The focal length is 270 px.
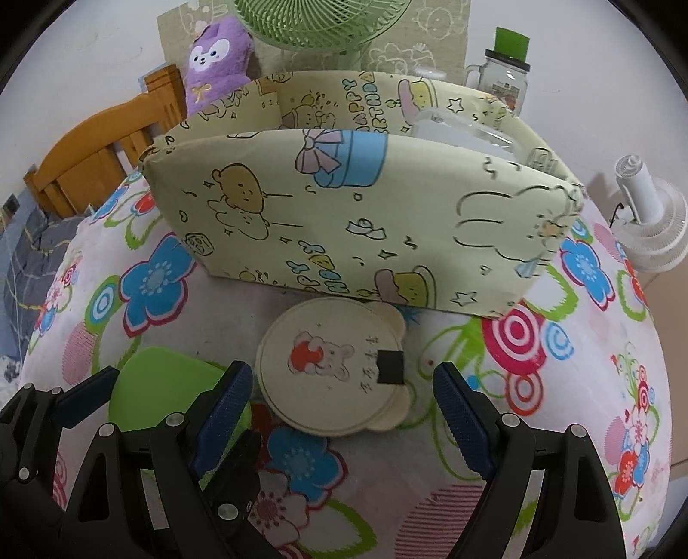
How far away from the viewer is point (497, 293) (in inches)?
4.58

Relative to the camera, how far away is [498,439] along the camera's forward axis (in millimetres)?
61

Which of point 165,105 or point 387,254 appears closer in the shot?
point 387,254

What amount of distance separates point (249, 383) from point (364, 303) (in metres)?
0.075

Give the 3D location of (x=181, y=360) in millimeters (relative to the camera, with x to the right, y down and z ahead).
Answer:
(-84, 34, 117)

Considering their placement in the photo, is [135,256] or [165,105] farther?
[165,105]

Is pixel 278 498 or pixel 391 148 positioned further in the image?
pixel 278 498

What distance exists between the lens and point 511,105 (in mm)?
253

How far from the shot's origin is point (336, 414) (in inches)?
4.45

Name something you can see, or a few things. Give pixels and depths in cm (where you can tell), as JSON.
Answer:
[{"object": "round cream case", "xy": [333, 369], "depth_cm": 12.5}, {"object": "flowered tablecloth", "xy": [580, 387]}, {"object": "cartoon-print box", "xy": [344, 224], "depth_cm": 10.0}]

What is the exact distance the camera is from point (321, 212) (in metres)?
0.096

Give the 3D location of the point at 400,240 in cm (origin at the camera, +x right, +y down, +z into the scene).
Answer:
(2.3, -2.1, 10.1)

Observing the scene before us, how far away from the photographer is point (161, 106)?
1.162 ft

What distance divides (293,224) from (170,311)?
11.9cm

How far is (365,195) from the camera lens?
8.6 centimetres

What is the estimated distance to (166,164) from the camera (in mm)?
82

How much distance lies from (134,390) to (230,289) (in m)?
0.091

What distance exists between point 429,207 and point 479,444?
0.079 meters
